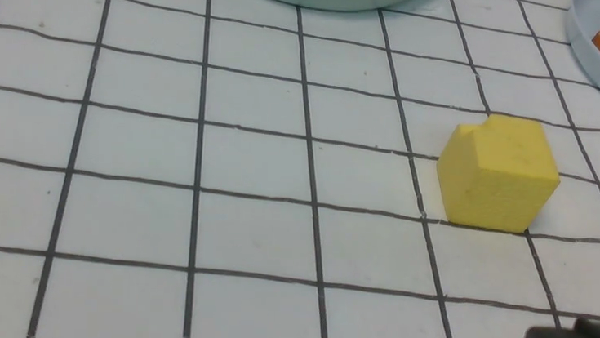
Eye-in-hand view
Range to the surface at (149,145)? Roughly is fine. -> 301 millimeters
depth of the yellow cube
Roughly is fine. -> 294 millimeters
